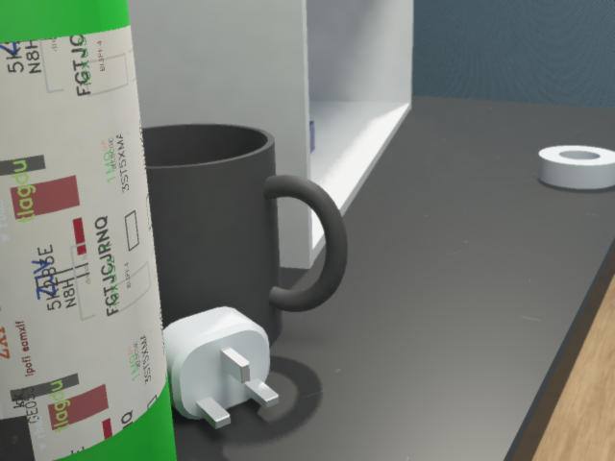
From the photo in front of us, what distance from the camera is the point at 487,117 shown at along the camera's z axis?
832 mm

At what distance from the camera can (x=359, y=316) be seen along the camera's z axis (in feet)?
1.231

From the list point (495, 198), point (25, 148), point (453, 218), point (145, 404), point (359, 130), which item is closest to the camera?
point (25, 148)

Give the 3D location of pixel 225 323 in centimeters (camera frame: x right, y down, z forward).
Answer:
(-3.3, 3.7, 29.2)

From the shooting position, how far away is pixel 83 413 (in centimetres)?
20.9

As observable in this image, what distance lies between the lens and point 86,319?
20.3 cm

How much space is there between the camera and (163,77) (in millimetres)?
417

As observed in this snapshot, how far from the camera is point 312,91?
912 mm

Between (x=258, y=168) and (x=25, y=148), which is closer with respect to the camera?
(x=25, y=148)

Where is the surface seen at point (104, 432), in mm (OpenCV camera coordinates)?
(-60, 59, 216)

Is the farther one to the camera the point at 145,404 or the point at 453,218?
the point at 453,218

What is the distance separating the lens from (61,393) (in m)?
0.204

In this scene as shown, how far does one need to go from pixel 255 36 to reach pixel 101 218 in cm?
22.2

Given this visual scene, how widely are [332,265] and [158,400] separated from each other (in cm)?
11.1

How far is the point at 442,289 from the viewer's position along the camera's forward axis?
0.403 meters

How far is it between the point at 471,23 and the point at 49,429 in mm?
4289

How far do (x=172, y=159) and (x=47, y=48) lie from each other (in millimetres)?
201

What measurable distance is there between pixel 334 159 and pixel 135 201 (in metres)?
0.435

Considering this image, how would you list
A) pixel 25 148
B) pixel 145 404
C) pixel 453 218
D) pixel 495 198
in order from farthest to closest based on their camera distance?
pixel 495 198 > pixel 453 218 > pixel 145 404 > pixel 25 148

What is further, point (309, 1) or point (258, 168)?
point (309, 1)

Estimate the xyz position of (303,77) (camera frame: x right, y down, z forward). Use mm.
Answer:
(-2, -83, 397)

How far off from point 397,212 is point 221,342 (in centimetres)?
26.7

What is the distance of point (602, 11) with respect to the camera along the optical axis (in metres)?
3.628
